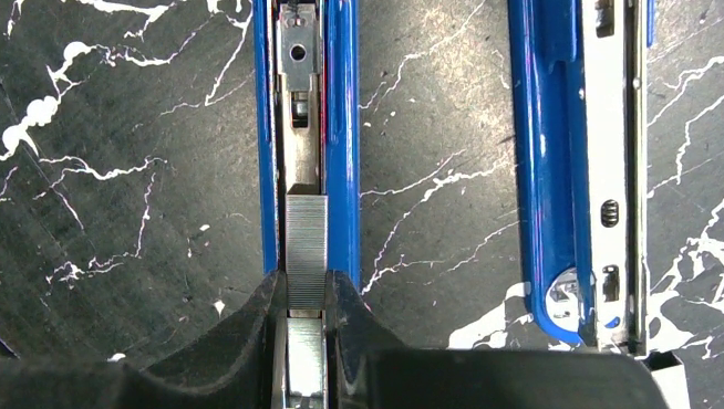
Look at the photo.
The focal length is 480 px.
pixel (x=401, y=25) z distance from camera: 6.1 inches
depth to pixel (x=233, y=370): 2.7 inches
viewer distance to pixel (x=475, y=335): 7.6 inches
direct distance pixel (x=233, y=370)–pixel (x=363, y=135): 4.4 inches
pixel (x=27, y=108) depth (from camera): 6.5 inches
